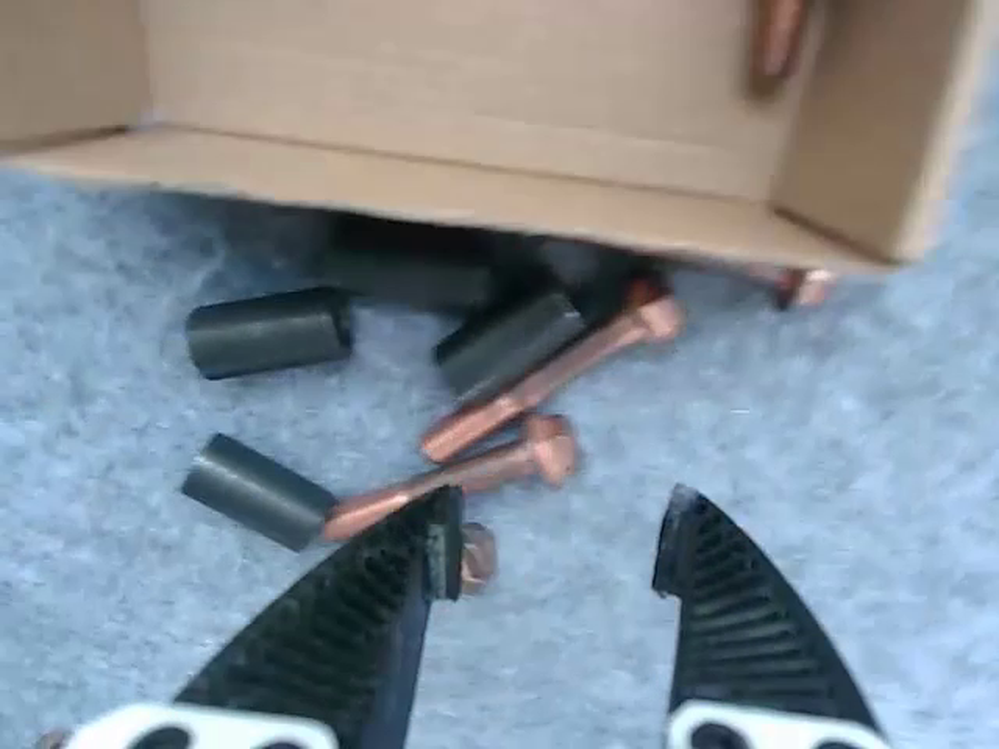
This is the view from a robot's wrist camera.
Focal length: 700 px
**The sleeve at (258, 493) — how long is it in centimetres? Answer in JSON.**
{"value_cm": 3.5}

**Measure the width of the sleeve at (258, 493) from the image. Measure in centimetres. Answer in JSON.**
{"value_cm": 1.8}

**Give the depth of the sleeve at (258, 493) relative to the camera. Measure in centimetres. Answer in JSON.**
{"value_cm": 17.7}

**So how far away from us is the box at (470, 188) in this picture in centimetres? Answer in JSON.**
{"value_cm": 13.4}

